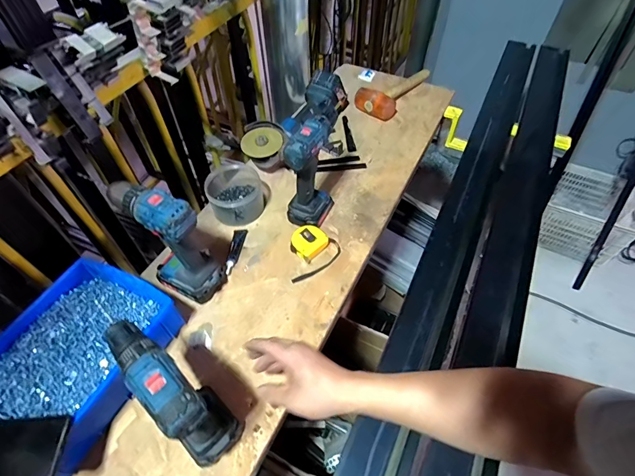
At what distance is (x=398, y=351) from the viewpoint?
604 mm

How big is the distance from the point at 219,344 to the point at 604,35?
174.2cm

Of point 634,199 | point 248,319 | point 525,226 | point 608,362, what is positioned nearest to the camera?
point 248,319

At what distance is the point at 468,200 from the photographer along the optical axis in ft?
2.62

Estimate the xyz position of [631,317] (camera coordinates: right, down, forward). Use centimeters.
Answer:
(137.4, 34.8, 159.9)

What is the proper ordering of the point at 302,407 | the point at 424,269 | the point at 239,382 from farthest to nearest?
1. the point at 424,269
2. the point at 239,382
3. the point at 302,407

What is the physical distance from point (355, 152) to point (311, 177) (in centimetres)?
25.7

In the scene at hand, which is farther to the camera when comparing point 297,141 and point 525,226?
point 525,226

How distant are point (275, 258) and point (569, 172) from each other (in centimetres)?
178.2

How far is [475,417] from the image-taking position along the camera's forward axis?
37.7 centimetres

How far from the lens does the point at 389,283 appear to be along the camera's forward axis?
1.20m

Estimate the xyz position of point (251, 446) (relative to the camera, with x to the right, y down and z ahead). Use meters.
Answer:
(-0.095, 0.300, 0.526)

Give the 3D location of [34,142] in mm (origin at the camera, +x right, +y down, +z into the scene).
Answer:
(-448, -152, 578)

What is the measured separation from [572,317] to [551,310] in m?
0.09

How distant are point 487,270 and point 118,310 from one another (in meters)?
0.69

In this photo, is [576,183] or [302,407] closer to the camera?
[302,407]

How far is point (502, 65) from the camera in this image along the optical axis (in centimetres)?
119.8

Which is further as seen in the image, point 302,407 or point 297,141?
point 297,141

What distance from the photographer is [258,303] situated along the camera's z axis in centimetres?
66.6

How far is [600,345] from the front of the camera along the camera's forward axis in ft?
5.03

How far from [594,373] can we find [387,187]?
4.308 ft

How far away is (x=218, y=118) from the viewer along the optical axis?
199.0cm

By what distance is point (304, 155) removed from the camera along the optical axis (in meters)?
0.62
